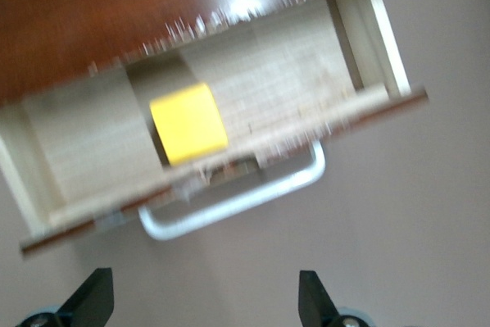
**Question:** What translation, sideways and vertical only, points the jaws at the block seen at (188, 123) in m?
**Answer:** 0.021 m to the left, 0.080 m up.

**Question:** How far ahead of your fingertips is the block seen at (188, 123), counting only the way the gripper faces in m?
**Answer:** 0.100 m.

